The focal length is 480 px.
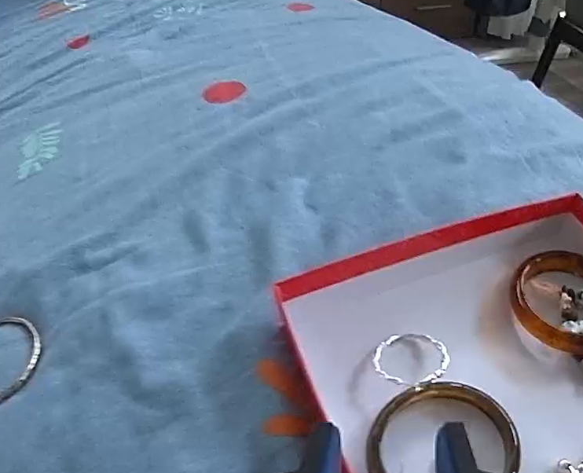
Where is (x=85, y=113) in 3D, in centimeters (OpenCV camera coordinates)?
(-23.3, -14.1, 49.3)

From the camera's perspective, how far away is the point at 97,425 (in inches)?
9.08

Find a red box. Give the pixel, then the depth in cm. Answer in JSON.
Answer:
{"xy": [419, 244], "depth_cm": 25.8}

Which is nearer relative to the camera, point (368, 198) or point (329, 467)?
point (329, 467)

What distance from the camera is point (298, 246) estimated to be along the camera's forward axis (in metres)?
0.309

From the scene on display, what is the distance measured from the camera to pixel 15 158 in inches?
17.48

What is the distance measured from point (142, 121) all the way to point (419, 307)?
33.2 centimetres

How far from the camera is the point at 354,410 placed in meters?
0.229

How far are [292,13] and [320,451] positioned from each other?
0.692 m

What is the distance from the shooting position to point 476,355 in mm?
242

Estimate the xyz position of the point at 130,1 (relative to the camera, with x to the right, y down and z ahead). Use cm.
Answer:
(-33.6, -46.8, 84.2)

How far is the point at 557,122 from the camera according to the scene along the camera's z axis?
16.29 inches

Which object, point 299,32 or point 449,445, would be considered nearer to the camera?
point 449,445

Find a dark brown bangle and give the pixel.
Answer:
[419, 394]

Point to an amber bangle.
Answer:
(560, 259)

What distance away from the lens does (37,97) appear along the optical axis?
55.3 cm

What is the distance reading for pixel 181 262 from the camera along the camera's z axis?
0.310m

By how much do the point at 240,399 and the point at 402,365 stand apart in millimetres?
87

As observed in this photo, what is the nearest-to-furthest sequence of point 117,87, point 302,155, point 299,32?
point 302,155, point 117,87, point 299,32

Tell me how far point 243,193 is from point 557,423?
25.9 cm

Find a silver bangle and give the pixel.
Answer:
(34,350)
